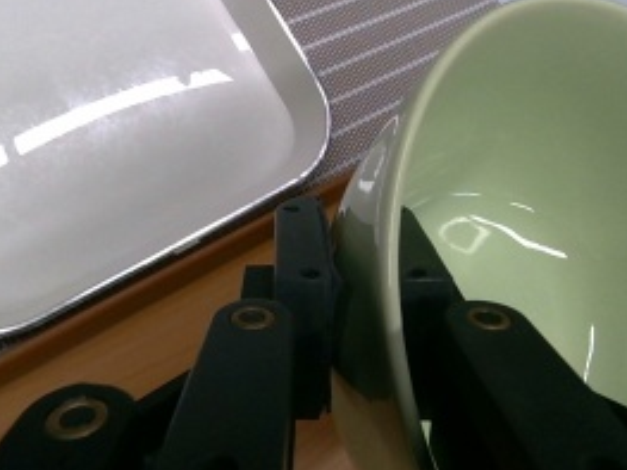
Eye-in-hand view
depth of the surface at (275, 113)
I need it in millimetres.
200
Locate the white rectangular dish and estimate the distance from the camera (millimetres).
(27, 122), 164 millimetres
